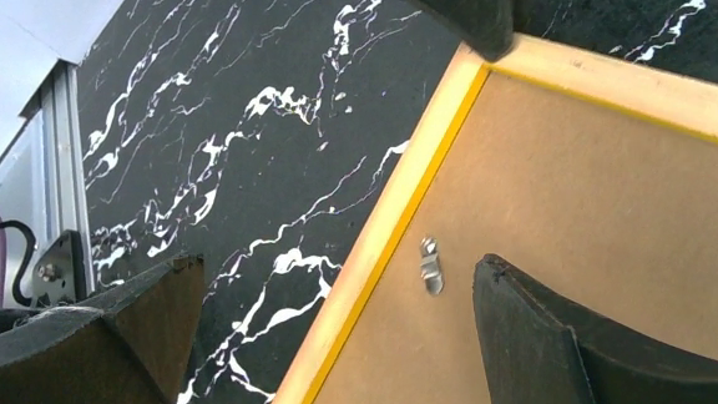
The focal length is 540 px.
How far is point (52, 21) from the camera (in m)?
0.518
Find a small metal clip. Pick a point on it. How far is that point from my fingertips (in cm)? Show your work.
Where the fingertips would meet: pixel (333, 264), depth: about 14.9 cm
Small metal clip: pixel (429, 247), depth: about 22.2 cm
Forward = object depth - fingertip depth = 22.2 - 14.9 = 7.3 cm
Right of the fingertips: about 3.5 cm
Down from the fingertips: about 0.2 cm
Total distance = sqrt(forward^2 + right^2 + down^2) = sqrt(7.3^2 + 3.5^2 + 0.2^2) = 8.1 cm
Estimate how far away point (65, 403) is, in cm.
7.8
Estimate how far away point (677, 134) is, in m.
0.173
